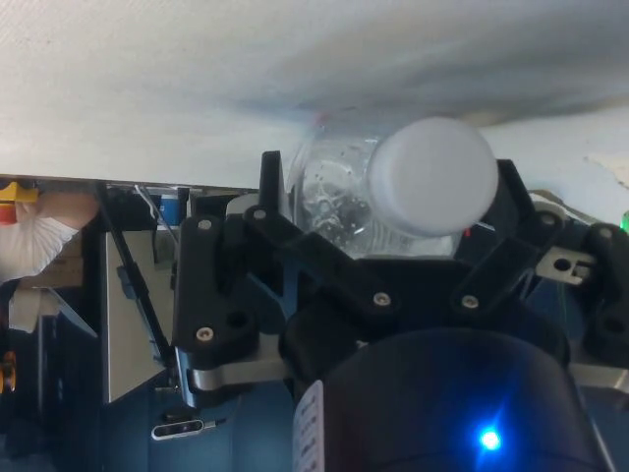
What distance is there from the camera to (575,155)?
35.7 centimetres

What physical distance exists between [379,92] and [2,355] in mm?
3255

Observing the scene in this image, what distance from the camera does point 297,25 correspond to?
137 mm

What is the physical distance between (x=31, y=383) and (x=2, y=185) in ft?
8.39

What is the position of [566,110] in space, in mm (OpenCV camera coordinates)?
(96, -52, 230)

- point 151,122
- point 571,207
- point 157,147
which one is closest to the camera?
point 151,122

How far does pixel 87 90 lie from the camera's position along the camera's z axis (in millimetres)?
208

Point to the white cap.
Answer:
[431, 177]

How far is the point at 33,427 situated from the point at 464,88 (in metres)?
3.75

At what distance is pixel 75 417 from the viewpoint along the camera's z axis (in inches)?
129.91

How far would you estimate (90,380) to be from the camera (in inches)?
127.02

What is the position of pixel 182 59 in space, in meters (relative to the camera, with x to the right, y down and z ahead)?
(-0.037, -0.052, 0.166)

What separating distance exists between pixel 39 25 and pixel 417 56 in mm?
94

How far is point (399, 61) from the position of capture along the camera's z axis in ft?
0.54

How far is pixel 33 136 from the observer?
1.026 feet

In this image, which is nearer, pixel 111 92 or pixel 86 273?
pixel 111 92

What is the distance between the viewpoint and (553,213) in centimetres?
17.7

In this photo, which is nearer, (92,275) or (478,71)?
(478,71)
